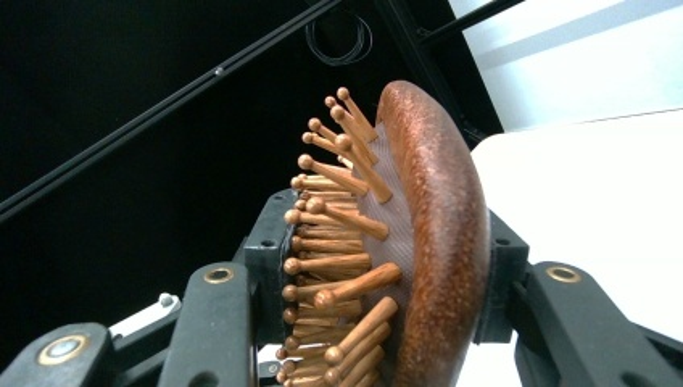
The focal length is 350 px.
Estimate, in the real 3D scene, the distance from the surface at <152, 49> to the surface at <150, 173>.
About 380 mm.
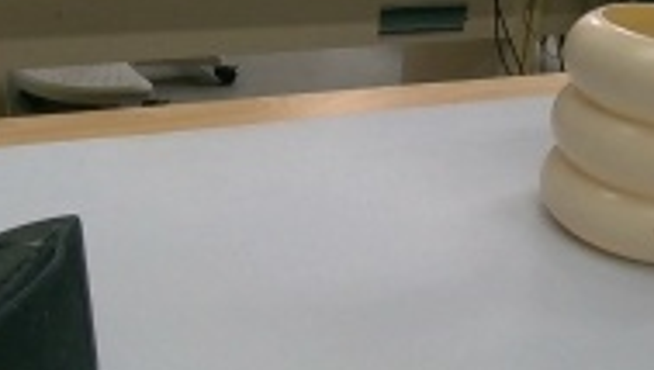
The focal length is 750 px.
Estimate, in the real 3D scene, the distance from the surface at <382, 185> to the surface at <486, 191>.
About 55 mm.
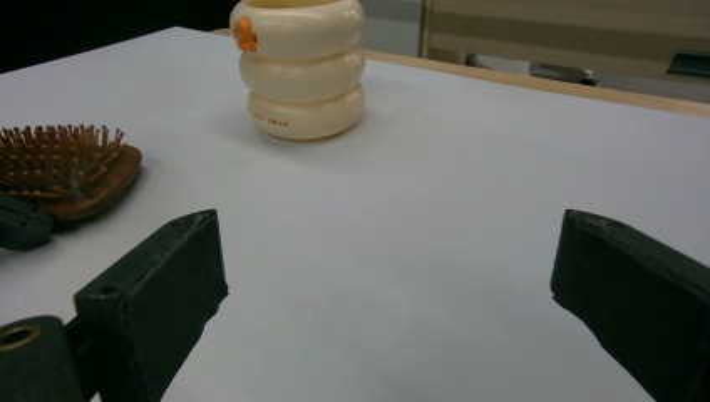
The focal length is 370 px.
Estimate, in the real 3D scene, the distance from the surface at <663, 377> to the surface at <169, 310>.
About 93 mm.
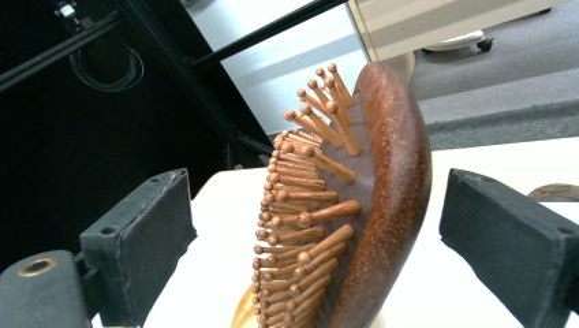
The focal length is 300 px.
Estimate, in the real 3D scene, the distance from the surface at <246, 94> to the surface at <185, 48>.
About 459 mm.
